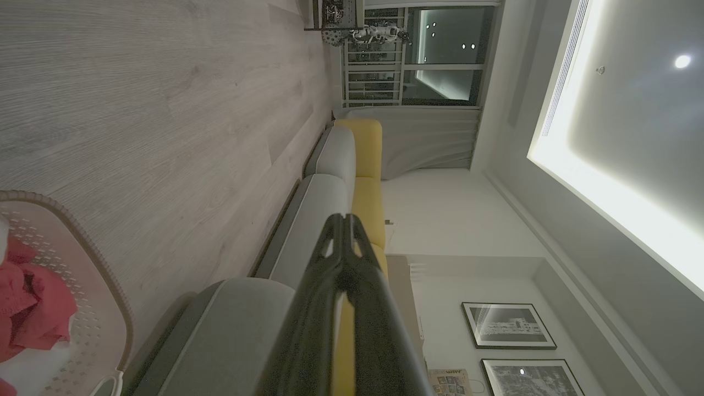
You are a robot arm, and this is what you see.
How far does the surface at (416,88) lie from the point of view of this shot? 156.9 inches
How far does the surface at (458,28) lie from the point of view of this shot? 143.1 inches
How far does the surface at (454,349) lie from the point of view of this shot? 78.0 inches
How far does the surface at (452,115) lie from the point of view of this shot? 153.6 inches
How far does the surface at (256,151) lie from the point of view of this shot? 47.1 inches
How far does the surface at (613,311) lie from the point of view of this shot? 80.2 inches
